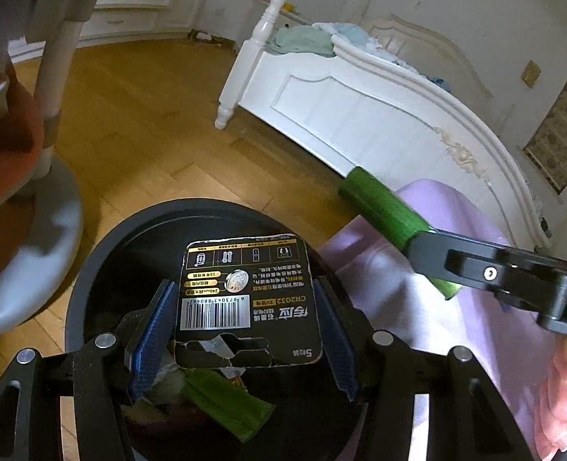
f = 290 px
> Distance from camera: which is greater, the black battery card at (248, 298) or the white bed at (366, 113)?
The white bed
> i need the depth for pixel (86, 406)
~0.043 m
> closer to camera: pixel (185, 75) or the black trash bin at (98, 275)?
The black trash bin at (98, 275)
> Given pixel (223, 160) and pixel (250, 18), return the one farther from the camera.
Pixel (250, 18)
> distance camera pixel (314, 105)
~1.057 m
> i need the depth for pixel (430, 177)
~1.037 m
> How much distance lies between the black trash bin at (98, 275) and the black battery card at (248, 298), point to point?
~0.126 m
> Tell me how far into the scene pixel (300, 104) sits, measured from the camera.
~1.078 m
